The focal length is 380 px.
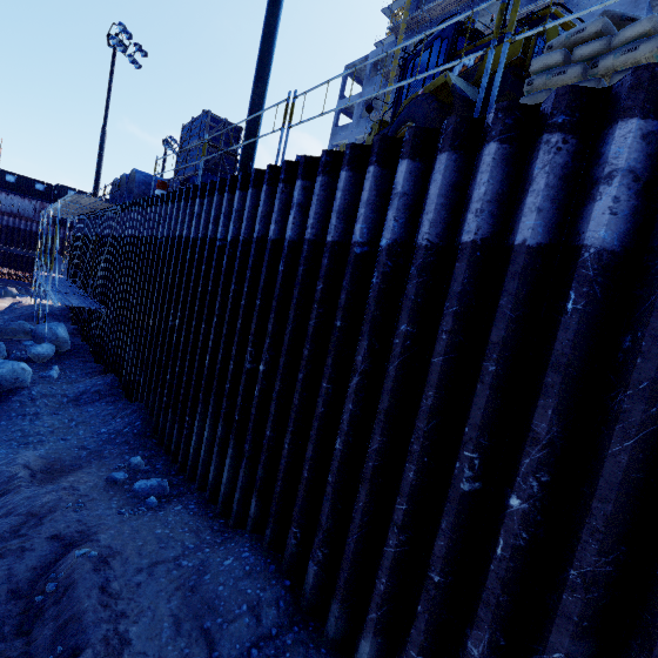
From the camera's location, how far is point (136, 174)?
1566 centimetres

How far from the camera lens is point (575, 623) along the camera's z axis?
253 centimetres

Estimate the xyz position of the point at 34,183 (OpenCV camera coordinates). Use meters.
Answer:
(-36.81, -18.07, 47.74)

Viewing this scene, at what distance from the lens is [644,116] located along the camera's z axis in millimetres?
2658

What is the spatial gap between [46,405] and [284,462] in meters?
9.25

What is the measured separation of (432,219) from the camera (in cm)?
383

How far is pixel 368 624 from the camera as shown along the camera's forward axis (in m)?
3.80

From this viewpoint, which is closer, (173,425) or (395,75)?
(173,425)

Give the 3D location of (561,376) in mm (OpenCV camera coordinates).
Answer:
(1726, 358, 2791)

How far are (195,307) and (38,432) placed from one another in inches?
209

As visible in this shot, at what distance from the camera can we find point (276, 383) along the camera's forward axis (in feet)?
18.2

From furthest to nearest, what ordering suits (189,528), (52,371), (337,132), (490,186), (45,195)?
(45,195), (337,132), (52,371), (189,528), (490,186)

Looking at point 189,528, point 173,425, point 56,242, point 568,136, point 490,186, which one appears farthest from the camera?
point 56,242

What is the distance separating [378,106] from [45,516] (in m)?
47.4

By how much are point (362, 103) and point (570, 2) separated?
769 inches

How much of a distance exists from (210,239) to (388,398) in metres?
5.71

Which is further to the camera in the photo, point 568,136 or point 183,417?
point 183,417

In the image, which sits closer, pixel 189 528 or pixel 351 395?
pixel 351 395

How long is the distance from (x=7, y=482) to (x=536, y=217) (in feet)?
31.1

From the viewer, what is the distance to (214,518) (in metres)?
6.30

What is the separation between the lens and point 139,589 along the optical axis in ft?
15.1

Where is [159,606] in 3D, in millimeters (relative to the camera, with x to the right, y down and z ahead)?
(-2055, 3369, 4385)

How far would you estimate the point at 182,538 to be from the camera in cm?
561
